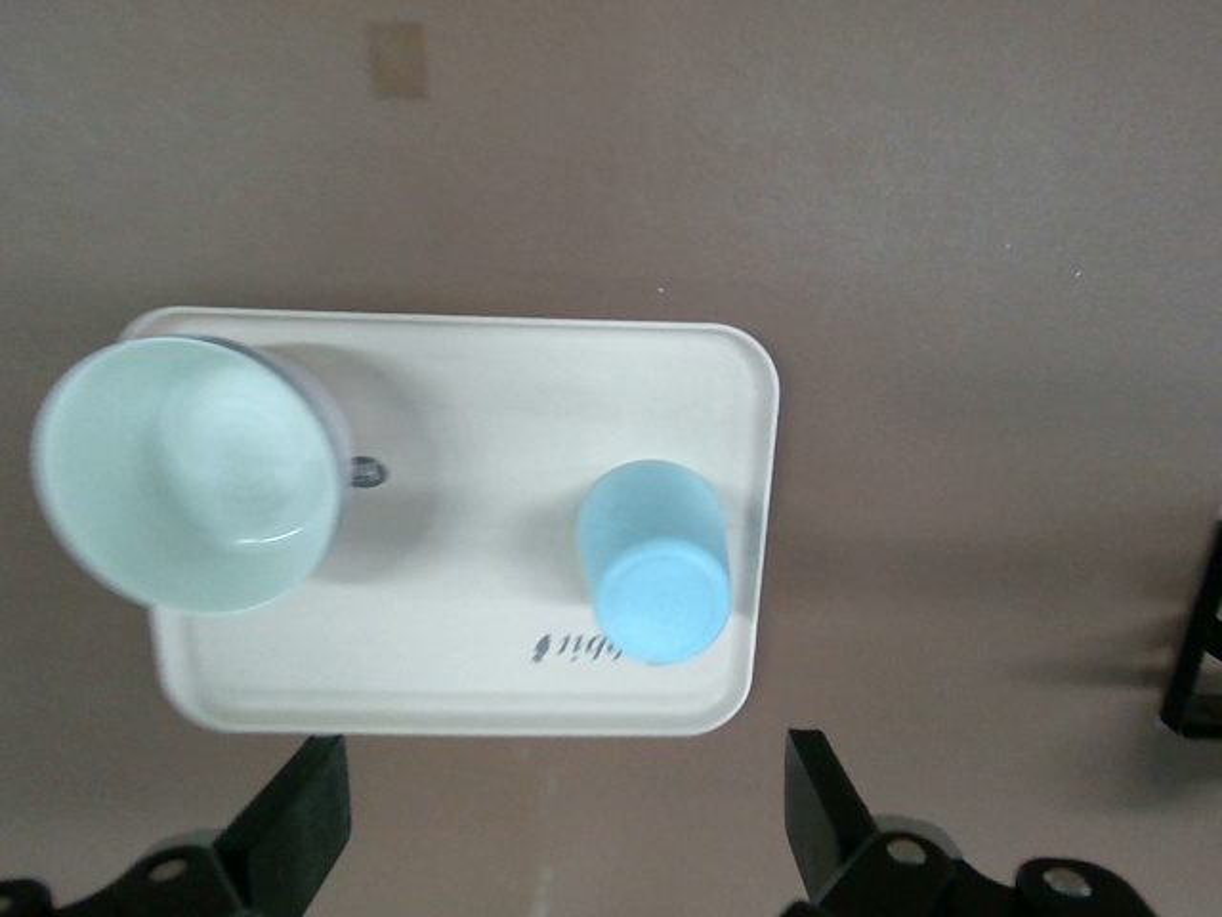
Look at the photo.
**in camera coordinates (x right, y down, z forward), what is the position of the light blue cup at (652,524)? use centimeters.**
1.4, 2.3, 30.1

